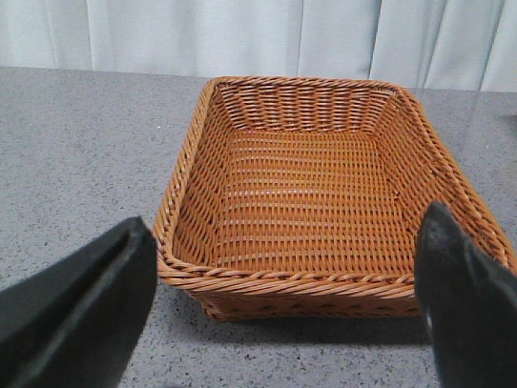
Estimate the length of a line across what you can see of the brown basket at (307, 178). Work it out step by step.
Physical span ~ 24.3 cm
Edges: (163, 199), (476, 193)
Span in pixels = sqrt((476 - 163)**2 + (199 - 193)**2) = 313 px
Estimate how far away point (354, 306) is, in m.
0.31
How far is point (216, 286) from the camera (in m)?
0.27
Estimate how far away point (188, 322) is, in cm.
32.7
